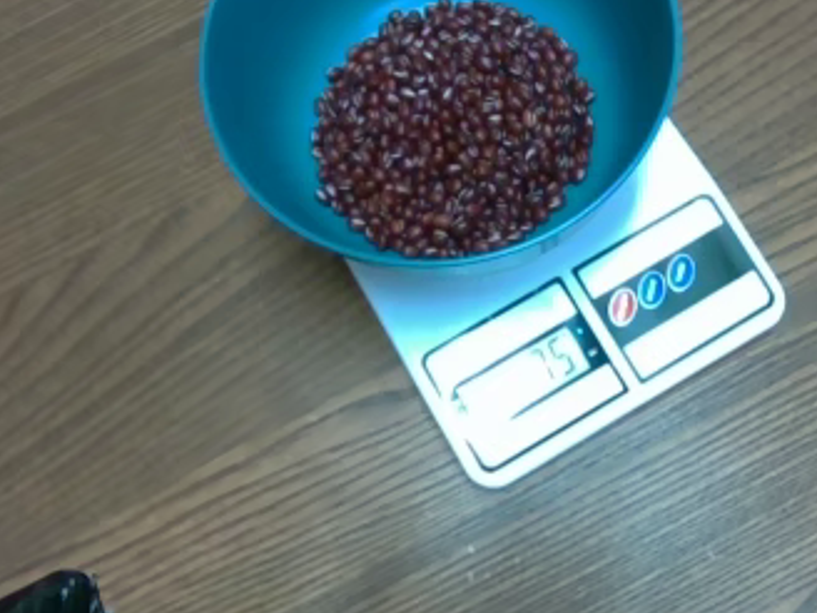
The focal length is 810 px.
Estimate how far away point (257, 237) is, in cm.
37.6
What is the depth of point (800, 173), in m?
0.37
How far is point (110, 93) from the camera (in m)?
0.40
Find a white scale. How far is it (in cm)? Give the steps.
Location: (544, 340)
Opposite edges: (414, 383), (725, 203)
Span in the image = sqrt((725 - 414)^2 + (383 - 203)^2) = 359 px
Real span: about 15.2 cm
Distance = focal length * real span / span in the image = 810 * 15.2 / 359 = 34.3 cm
